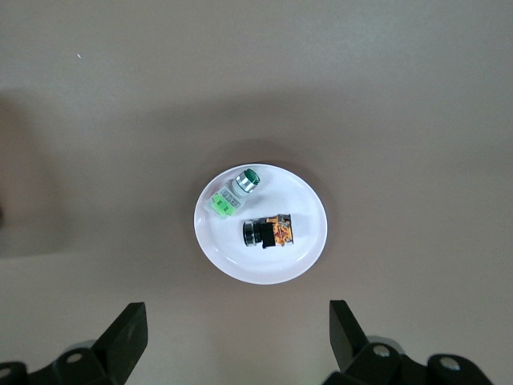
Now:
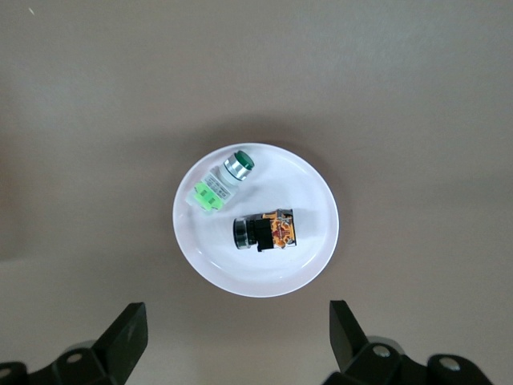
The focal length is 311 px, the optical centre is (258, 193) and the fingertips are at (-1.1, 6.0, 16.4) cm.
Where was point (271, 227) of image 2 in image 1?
[273, 230]
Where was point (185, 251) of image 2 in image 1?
[203, 247]
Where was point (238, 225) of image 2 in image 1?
[247, 227]
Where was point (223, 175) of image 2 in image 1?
[235, 188]
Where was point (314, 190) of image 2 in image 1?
[308, 199]
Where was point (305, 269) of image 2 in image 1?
[301, 262]
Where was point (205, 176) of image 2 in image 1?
[221, 189]
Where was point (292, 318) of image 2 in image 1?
[290, 300]
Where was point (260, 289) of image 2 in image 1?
[263, 277]
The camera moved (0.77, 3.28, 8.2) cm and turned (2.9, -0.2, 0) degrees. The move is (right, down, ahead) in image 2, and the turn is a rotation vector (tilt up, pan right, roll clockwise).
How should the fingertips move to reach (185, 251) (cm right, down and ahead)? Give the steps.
In image 1: (203, 247)
Lens distortion: small
Corrected for the turn = (203, 247) rotated by (-2.9, 0.2, 0) degrees = (204, 263)
Parallax in x = 204 − 185 = 19 px
Pixels from centre = 204 − 258 = -54 px
Depth = (focal length × move right − pixels from centre × move ahead) ÷ parallax = (311 × 0.77 − (-54) × 8.2) ÷ 19 = (239.47 − (-442.8)) ÷ 19 = 682.27 ÷ 19 = 35.9 cm
Right of the camera = (x − centre x) × depth ÷ focal length = (185 − 258) × 35.9 ÷ 311 = -8.4 cm
Down from the camera = (y − centre y) × depth ÷ focal length = (251 − 193) × 35.9 ÷ 311 = 6.7 cm
Offset = (right, down, depth) − fingertips = (-8.4, 6.7, 35.9) − (-1.1, 6.0, 16.4) = (-7.3, 0.7, 19.5) cm
Would the fingertips close on that exact spot? no
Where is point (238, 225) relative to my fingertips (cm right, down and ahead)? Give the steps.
In image 1: (247, 227)
Lens distortion: small
Corrected for the turn = (247, 227) rotated by (-2.9, 0.2, 0) degrees = (248, 243)
Parallax in y = 243 − 225 = 18 px
Pixels from centre = 243 − 193 = 50 px
Depth = (focal length × move down − pixels from centre × move ahead) ÷ parallax = (311 × 3.28 − 50 × 8.2) ÷ 18 = (1020.08 − 410) ÷ 18 = 610.08 ÷ 18 = 33.9 cm
Right of the camera = (x − centre x) × depth ÷ focal length = (238 − 258) × 33.9 ÷ 311 = -2.2 cm
Down from the camera = (y − centre y) × depth ÷ focal length = (225 − 193) × 33.9 ÷ 311 = 3.5 cm
Offset = (right, down, depth) − fingertips = (-2.2, 3.5, 33.9) − (-1.1, 6.0, 16.4) = (-1.1, -2.5, 17.5) cm
Would the fingertips close on that exact spot? no
